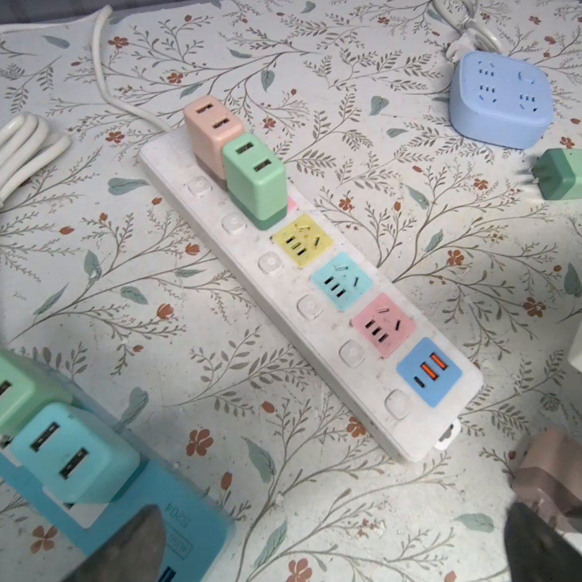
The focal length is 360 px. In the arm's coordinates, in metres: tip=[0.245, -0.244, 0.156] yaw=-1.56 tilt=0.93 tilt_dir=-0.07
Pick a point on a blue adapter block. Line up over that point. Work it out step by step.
Blue adapter block: at (43, 442)
Going straight down, the gripper lands at: (305, 517)
Error right in the picture ≈ -0.121 m
Error up in the picture ≈ 0.029 m
Picture right, in the arm's axes = (cos(yaw), sin(yaw)) = (cos(-1.56), sin(-1.56)) = (0.011, -1.000)
Picture up, in the arm's axes = (-sin(yaw), cos(yaw)) = (1.000, 0.011)
Move = error right × picture right + error up × picture up = -0.121 × (0.011, -1.000) + 0.029 × (1.000, 0.011) = (0.028, 0.121) m
Goal = tip + move = (0.245, -0.244) + (0.028, 0.121) = (0.273, -0.123) m
Length of the move = √(0.028² + 0.121²) = 0.124 m
Lined up before moving (within 0.02 m)? 0.124 ≥ 0.02, so no
